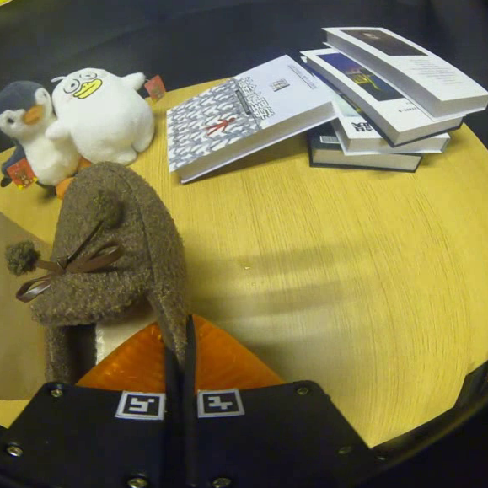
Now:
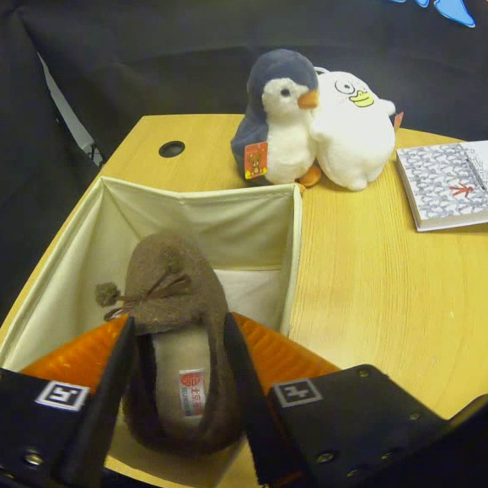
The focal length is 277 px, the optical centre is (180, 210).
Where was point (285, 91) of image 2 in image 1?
[9, 120]
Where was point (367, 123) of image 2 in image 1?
[98, 108]
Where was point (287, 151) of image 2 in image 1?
[42, 158]
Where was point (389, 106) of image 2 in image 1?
[133, 79]
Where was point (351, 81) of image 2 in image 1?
[78, 77]
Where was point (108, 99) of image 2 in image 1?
out of view
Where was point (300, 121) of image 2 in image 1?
[40, 133]
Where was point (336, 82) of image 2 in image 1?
[65, 85]
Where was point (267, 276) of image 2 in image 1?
hidden
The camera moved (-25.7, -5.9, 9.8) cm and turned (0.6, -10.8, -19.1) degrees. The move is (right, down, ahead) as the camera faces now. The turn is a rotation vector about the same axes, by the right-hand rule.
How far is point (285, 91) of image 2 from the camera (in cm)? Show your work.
In image 1: (9, 120)
Lens distortion: too large to triangulate
Estimated depth ≈ 29.3 cm
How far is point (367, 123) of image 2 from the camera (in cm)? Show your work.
In image 1: (98, 108)
Lens distortion: too large to triangulate
Estimated depth ≈ 30.9 cm
